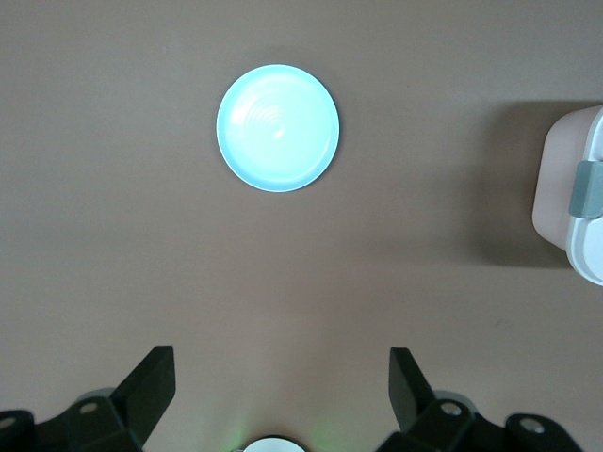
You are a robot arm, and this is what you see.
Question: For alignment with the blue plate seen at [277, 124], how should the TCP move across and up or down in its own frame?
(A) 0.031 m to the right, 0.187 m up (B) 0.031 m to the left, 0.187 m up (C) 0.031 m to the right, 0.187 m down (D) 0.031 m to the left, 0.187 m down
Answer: B

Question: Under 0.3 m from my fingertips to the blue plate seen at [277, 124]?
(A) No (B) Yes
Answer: A

